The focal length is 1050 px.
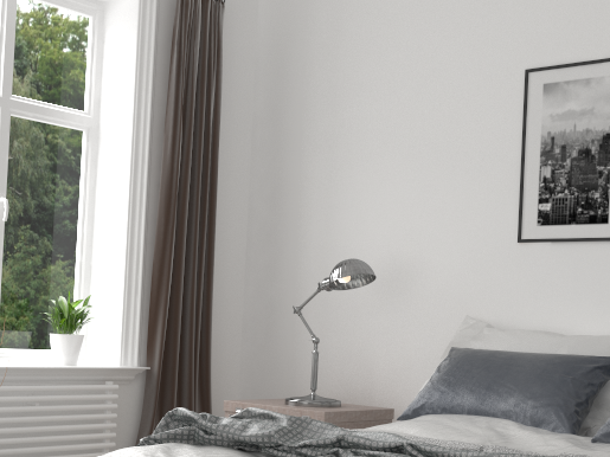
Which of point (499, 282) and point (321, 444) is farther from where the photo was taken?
point (499, 282)

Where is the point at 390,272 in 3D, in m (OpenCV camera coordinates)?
(0.44, 0.23, 5.35)

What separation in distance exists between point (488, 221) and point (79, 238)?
217cm

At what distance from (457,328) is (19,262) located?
2227 mm

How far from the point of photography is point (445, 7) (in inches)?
208

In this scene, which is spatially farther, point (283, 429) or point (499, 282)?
point (499, 282)

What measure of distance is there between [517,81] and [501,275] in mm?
917

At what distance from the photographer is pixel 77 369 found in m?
5.10

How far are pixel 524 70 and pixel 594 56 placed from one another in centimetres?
36

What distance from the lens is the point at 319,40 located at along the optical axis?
5.85 m

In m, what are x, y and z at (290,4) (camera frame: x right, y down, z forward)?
(-0.08, -1.26, 6.03)

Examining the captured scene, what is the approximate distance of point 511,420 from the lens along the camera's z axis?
13.1 feet

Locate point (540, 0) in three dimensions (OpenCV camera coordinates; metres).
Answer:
(1.10, -1.06, 4.93)

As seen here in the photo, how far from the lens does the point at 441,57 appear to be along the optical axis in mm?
5280

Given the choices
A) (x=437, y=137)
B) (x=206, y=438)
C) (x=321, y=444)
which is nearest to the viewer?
(x=321, y=444)

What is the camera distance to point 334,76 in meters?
5.74

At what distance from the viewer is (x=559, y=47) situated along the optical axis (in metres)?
4.84

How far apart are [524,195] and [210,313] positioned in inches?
72.7

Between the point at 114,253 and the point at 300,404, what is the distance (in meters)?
1.36

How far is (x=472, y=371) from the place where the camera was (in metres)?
4.27

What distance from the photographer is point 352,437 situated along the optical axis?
10.1ft

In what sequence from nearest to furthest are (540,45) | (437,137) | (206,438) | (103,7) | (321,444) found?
1. (321,444)
2. (206,438)
3. (540,45)
4. (437,137)
5. (103,7)
